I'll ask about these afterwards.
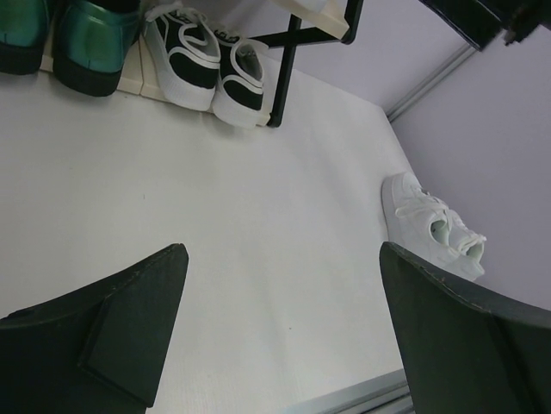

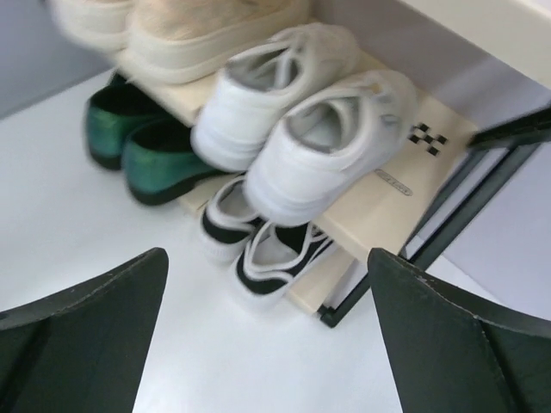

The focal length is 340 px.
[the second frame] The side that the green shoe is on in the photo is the left.
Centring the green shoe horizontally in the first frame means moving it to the right.
